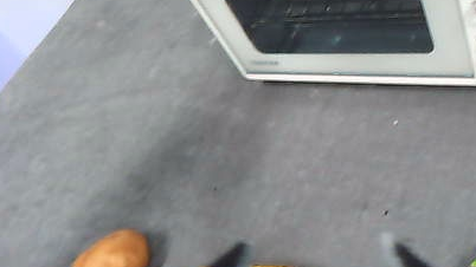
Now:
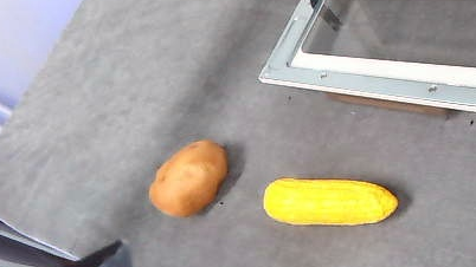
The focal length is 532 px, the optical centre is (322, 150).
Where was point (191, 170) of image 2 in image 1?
[110, 261]
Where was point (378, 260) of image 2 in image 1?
out of view
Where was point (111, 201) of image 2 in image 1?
out of view
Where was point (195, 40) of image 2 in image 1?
[121, 133]
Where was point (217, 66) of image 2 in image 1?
[142, 158]
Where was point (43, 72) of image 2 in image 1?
out of view
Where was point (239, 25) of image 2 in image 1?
[167, 120]
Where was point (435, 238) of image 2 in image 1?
out of view
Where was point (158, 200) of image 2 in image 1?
out of view
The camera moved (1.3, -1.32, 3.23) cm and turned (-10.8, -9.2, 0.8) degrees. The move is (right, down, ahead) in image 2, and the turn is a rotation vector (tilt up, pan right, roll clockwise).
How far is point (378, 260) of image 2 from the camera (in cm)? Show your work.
Match in image 1: out of view, so can't triangulate
Estimated depth ≈ 46.6 cm
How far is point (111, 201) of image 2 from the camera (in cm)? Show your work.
Match in image 1: out of view, so can't triangulate
Estimated depth ≈ 67.0 cm
